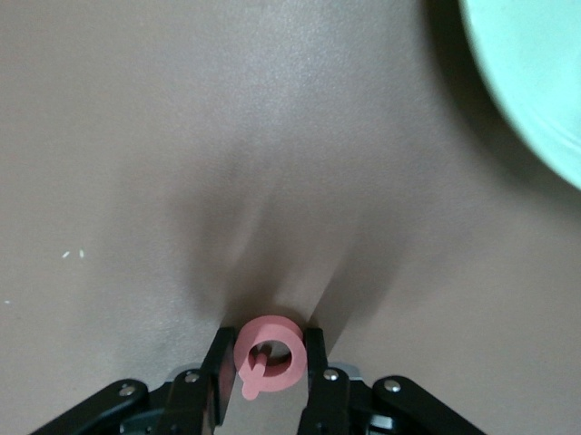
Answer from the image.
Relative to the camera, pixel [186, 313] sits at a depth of 6.1 inches.
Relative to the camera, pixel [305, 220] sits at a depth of 5.8 inches.
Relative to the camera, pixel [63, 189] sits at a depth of 5.6 inches.
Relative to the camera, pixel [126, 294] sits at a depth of 6.0 inches.
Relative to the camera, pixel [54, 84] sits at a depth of 5.3 inches.
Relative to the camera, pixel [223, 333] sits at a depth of 5.9 inches.
